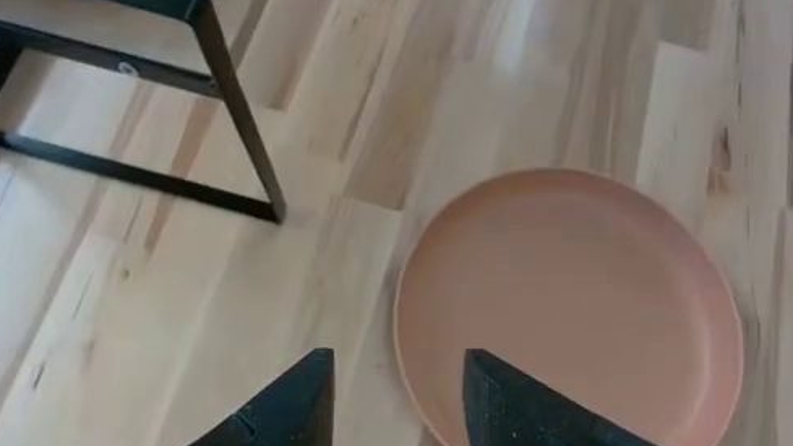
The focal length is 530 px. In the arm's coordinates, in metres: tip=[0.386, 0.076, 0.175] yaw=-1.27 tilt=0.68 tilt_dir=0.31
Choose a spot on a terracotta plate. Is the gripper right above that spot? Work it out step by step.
Terracotta plate: pixel (560, 278)
Going straight down, the gripper lands at: (381, 428)
Gap right in the image ≈ 0.107 m
Gap up in the image ≈ 0.084 m
Image right, in the arm's axes = (cos(yaw), sin(yaw)) = (cos(-1.27), sin(-1.27)) = (0.296, -0.955)
Image up, in the arm's axes = (-sin(yaw), cos(yaw)) = (0.955, 0.296)
Move = gap right × image right + gap up × image up = 0.107 × (0.296, -0.955) + 0.084 × (0.955, 0.296) = (0.112, -0.077) m
Goal = tip + move = (0.386, 0.076) + (0.112, -0.077) = (0.498, -0.001) m
Distance to move = √(0.112² + (-0.077)²) = 0.136 m
Lined up (within 0.02 m)? 0.136 ≥ 0.02, so no
